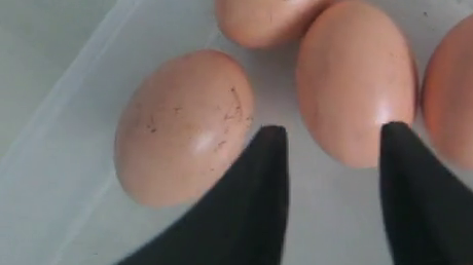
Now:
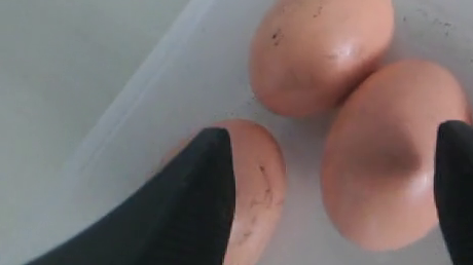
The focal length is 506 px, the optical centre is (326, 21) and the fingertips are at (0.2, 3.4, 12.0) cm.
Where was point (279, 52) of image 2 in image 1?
out of view
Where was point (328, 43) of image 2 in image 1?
out of view
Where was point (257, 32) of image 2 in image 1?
out of view
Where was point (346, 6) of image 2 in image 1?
out of view
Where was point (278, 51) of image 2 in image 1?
out of view
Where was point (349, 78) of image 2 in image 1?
[305, 16]
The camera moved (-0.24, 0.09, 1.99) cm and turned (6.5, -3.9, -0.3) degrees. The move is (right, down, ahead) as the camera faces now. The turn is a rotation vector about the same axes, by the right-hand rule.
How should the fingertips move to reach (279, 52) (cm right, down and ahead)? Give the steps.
In image 1: out of view, so can't triangulate
Depth by eye: about 15.6 cm
Right of the camera = (x - centre x) * depth / focal length = (279 - 326) * 15.6 / 506 = -1.4 cm
Down from the camera = (y - centre y) * depth / focal length = (52 - 21) * 15.6 / 506 = 1.0 cm
Offset = (right, down, depth) - fingertips = (-1.4, 1.0, 15.6) - (0.2, 3.4, 12.0) = (-1.6, -2.4, 3.6) cm
Between the fingers? no
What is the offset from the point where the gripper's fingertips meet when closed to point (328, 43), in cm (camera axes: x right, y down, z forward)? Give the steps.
In image 1: out of view, so can't triangulate
Depth by eye: about 15.3 cm
Right of the camera = (x - centre x) * depth / focal length = (328 - 326) * 15.3 / 506 = 0.1 cm
Down from the camera = (y - centre y) * depth / focal length = (43 - 21) * 15.3 / 506 = 0.7 cm
Offset = (right, down, depth) - fingertips = (0.1, 0.7, 15.3) - (0.2, 3.4, 12.0) = (-0.1, -2.7, 3.3) cm
Between the fingers? no
